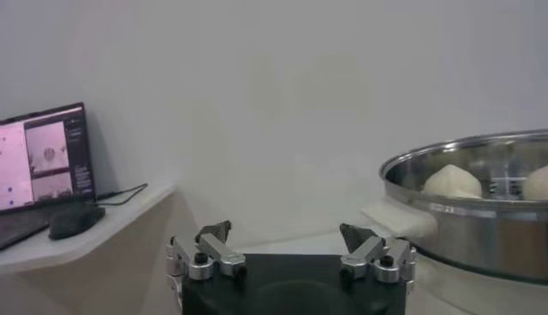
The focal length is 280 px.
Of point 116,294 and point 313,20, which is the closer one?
point 313,20

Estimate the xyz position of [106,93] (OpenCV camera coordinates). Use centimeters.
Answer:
(-43.4, -16.7, 71.9)

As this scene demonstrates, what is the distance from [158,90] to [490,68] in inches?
30.43

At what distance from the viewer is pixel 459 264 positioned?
11.11 inches

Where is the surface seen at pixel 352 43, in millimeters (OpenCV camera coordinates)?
(176, -263, 641)

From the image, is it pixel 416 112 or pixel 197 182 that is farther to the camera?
pixel 197 182

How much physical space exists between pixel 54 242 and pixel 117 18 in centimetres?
53.1

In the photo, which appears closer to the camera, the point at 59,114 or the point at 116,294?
the point at 59,114

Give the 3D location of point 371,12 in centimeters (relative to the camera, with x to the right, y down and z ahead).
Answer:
(21.3, -32.4, 62.1)

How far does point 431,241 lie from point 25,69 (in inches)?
38.63

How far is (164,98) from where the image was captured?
2.315 ft

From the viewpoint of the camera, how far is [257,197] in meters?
0.724

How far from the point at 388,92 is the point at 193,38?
1.570 feet

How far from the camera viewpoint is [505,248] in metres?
0.249

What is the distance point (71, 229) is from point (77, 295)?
494 mm

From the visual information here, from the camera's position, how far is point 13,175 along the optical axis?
73.0 centimetres

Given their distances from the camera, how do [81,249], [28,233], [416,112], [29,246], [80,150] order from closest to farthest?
[81,249] → [29,246] → [28,233] → [416,112] → [80,150]

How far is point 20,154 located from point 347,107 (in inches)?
33.20

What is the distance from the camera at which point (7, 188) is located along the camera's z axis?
2.399 feet

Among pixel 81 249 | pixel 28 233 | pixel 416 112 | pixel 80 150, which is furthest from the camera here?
pixel 80 150

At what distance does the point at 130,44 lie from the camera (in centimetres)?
69.3

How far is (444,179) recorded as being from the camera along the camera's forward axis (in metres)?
0.407

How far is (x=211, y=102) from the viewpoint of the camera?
696 millimetres
